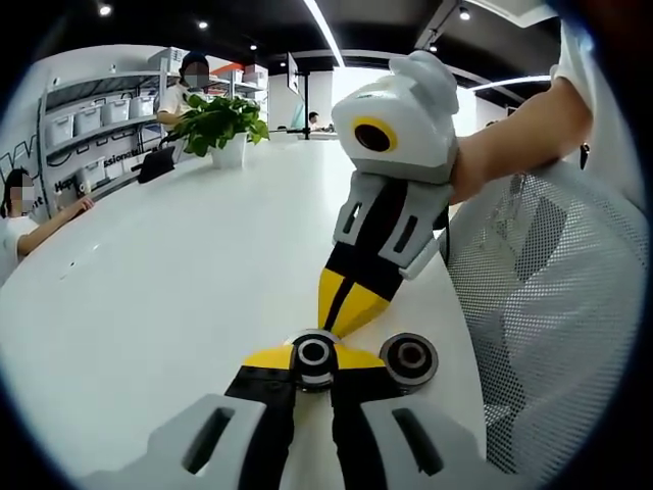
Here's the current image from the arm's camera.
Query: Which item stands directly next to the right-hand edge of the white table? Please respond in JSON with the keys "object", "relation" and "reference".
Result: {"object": "grey mesh container", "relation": "next to", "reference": "white table"}
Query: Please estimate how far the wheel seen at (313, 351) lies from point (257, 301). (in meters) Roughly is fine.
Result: 0.08 m
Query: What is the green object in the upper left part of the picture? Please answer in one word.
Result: Plant
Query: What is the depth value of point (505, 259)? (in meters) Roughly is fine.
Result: 0.18 m
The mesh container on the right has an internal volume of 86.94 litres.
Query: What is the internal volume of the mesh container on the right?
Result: The internal volume of the mesh container is 86.94 litres.
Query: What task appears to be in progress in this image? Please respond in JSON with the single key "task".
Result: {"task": "handling small round metal parts with two grippers"}
